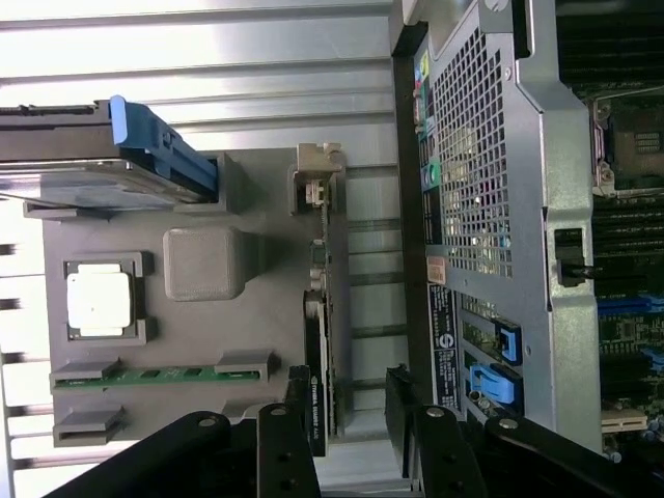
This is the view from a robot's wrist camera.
Of the gpu seen at (320, 354) and the surface at (30, 352), is the latter farther from the camera? yes
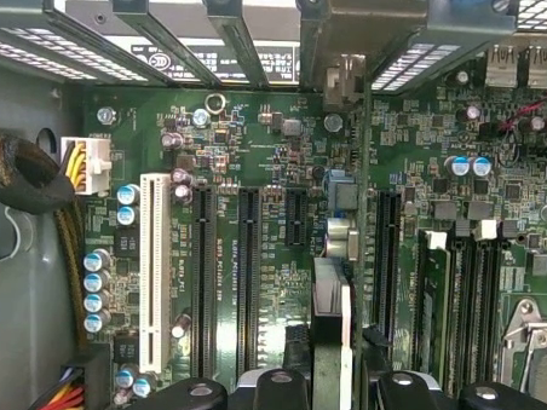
Of the gpu seen at (330, 363) and the surface at (11, 263), is the latter farther from the camera? yes
